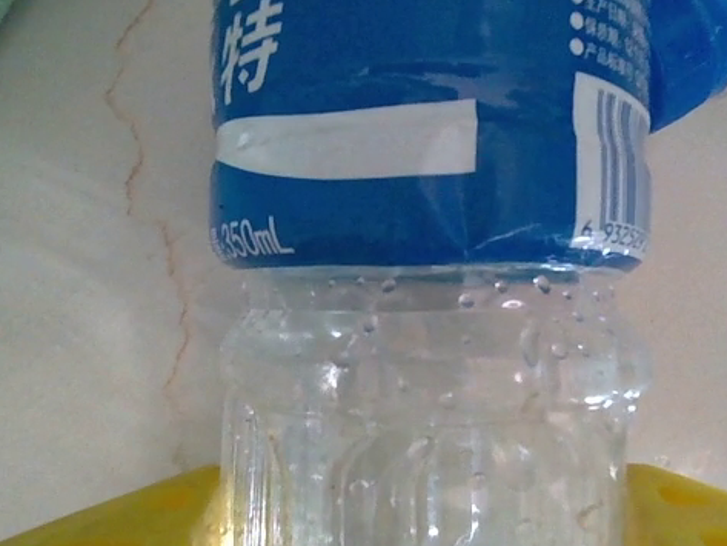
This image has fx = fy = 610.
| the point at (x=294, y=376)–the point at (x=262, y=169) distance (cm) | 2.3 |
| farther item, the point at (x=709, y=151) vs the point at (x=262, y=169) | point at (x=709, y=151) |
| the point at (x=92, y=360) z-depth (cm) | 11.5 |
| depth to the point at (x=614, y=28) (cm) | 6.6 |
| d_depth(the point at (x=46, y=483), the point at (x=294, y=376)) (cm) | 4.3 |
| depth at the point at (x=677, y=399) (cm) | 12.8 |
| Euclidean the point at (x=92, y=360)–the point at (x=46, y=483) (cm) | 2.3 |
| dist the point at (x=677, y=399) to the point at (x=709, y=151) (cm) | 5.8 |
